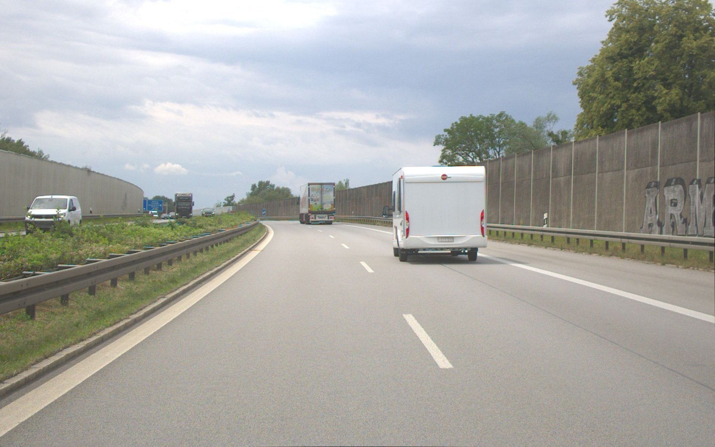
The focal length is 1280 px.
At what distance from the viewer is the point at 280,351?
44.7 ft

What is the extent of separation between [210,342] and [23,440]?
618 cm

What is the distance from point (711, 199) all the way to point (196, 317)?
2338cm

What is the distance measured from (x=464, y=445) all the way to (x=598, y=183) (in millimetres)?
43768

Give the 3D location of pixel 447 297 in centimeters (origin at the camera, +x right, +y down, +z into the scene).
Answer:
(154, 130, 2142)

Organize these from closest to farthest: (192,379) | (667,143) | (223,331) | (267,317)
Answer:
(192,379), (223,331), (267,317), (667,143)

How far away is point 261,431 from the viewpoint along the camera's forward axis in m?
8.71

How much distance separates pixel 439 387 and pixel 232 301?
33.3ft

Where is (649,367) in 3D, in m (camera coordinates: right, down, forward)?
(2.79, 1.40, 12.11)

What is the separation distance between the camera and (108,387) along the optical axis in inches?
429

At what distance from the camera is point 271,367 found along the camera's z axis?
12225 mm

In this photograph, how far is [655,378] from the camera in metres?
11.2

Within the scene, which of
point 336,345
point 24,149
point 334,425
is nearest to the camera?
point 334,425

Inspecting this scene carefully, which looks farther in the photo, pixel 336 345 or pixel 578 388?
pixel 336 345

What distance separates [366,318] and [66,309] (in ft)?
13.2

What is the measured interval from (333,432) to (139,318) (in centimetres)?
847

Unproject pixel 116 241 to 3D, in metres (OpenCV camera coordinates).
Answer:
(-4.41, 0.42, 23.54)

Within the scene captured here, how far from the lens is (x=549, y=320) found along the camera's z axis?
1694 cm

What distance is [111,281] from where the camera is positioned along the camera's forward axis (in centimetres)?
1748

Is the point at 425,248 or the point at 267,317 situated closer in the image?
the point at 267,317

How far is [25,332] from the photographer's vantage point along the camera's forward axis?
13582 millimetres

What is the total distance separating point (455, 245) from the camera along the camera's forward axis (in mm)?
33257

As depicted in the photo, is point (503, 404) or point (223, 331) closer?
point (503, 404)
